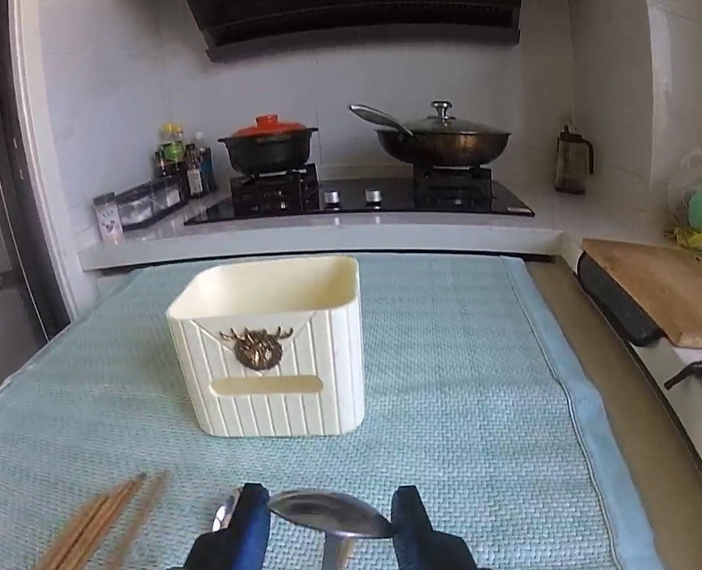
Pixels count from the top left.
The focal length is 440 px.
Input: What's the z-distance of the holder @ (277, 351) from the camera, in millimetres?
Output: Roughly 339 mm
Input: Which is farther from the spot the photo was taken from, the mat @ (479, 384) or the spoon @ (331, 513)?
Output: The mat
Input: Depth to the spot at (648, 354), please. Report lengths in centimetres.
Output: Roughly 40.9 cm
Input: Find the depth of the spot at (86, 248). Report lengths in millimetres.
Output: Roughly 906 mm
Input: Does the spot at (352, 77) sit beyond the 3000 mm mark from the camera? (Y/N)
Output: N
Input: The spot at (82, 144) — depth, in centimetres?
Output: Roughly 90.0 cm
